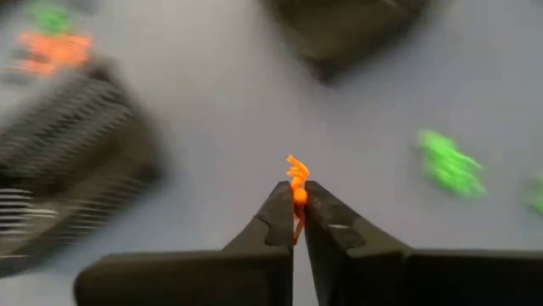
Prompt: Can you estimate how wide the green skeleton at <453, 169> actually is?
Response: 0.9 in

